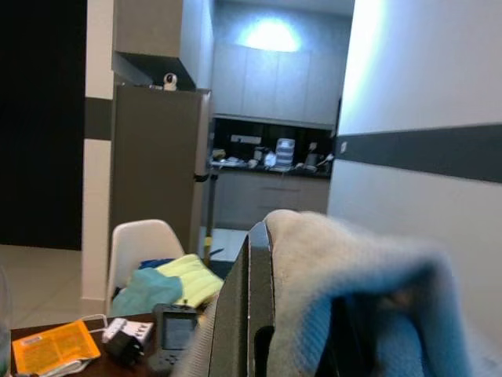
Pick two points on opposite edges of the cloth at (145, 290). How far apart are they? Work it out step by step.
True size ≈ 20.8 cm
Edges: (118, 294), (181, 285)
Size in pixels = √((181 - 118)² + (294 - 285)²) = 64 px
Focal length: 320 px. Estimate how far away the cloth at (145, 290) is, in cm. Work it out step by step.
Depth = focal length × true size / size in pixels = 320 × 20.8 / 64 = 104.0 cm
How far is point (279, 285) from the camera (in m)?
0.075
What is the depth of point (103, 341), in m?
0.597
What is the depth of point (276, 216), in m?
0.108
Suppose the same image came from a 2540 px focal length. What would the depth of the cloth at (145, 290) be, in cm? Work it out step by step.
Depth = focal length × true size / size in pixels = 2540 × 20.8 / 64 = 825.5 cm
